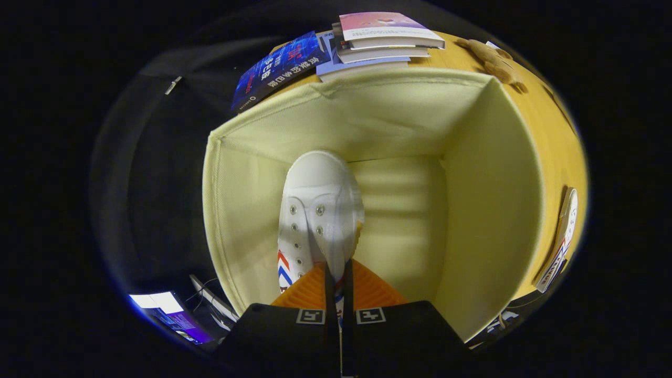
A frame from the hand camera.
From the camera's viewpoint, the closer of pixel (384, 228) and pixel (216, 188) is pixel (216, 188).
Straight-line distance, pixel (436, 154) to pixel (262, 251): 23.5 centimeters.
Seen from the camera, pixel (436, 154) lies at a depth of 18.5 centimeters.
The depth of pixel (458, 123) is 9.5 centimeters.
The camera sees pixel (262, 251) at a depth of 15.3 centimeters.
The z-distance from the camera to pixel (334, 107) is 8.8 centimeters.
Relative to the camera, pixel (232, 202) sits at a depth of 12.5 centimeters.
